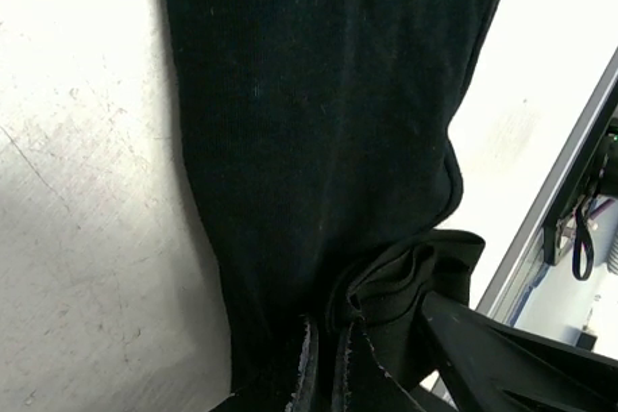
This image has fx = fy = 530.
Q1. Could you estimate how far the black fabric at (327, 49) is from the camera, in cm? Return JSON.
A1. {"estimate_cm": 12.9}

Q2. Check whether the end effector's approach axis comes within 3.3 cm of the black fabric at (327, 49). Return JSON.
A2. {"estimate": false}

